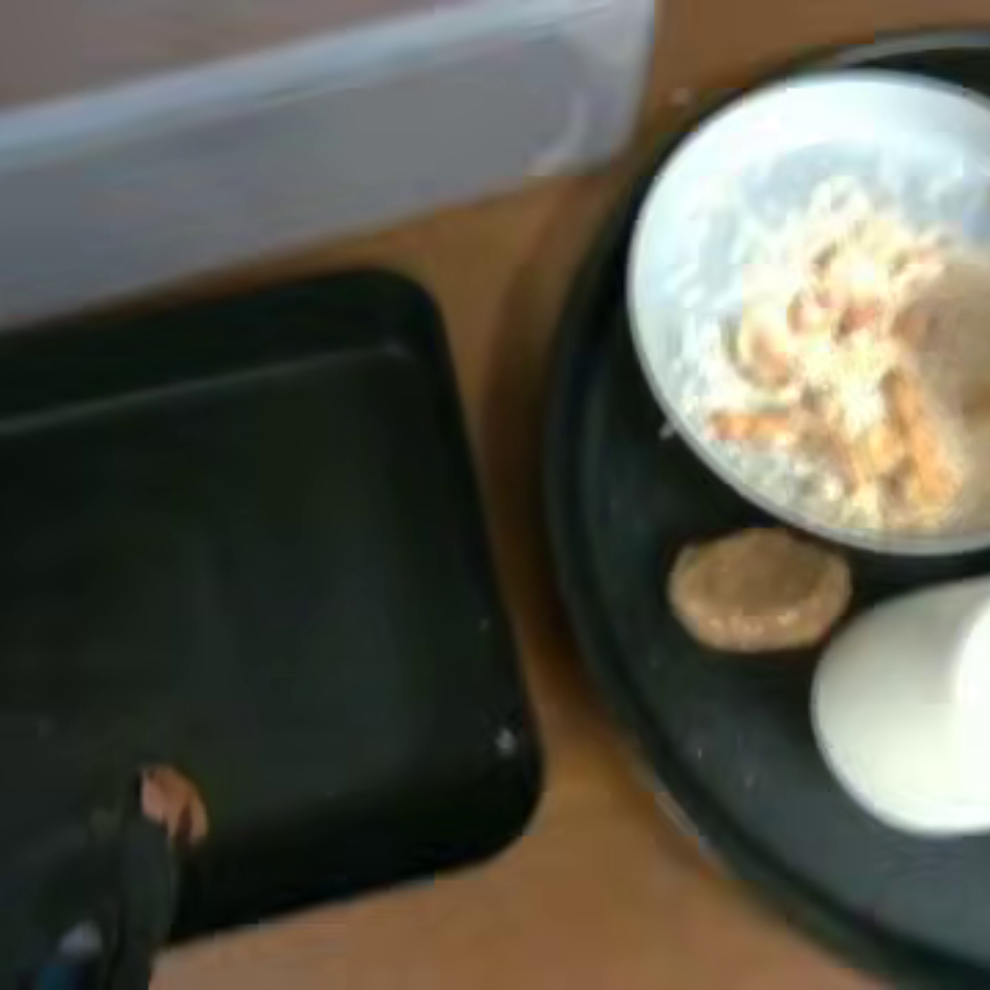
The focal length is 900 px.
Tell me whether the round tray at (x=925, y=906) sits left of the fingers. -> No
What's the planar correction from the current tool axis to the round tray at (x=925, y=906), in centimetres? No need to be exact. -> 10 cm right, 16 cm down
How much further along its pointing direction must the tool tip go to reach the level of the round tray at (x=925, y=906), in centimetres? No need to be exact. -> 12 cm
